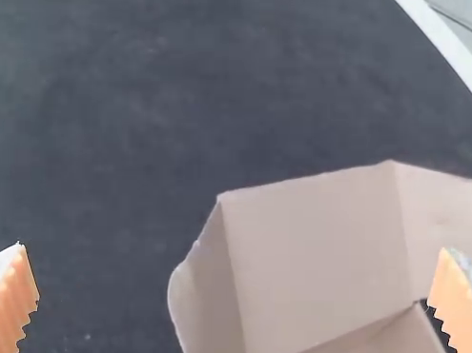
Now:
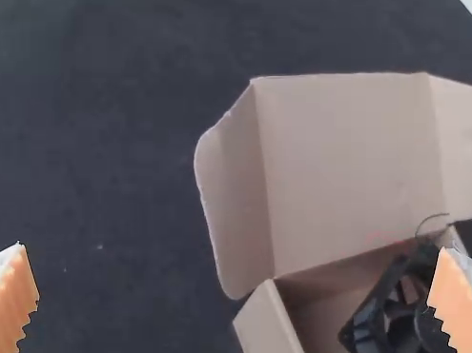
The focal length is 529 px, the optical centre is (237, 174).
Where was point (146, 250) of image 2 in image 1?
[133, 338]
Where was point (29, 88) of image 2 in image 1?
[10, 178]
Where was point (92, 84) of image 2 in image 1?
[71, 172]
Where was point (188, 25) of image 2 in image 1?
[160, 101]
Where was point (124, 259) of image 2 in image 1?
[113, 347]
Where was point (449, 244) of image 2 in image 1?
[416, 319]
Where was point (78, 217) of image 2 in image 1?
[68, 309]
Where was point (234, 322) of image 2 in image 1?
out of view
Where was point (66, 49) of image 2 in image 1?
[43, 135]
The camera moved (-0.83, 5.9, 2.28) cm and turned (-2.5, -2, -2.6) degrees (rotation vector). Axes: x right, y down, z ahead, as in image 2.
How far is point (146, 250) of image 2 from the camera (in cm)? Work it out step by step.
Match in image 1: (133, 338)
Lens distortion: too large to triangulate
Depth: about 41.9 cm
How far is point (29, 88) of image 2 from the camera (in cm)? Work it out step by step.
Match in image 1: (10, 178)
Lens distortion: too large to triangulate
Depth: about 48.6 cm
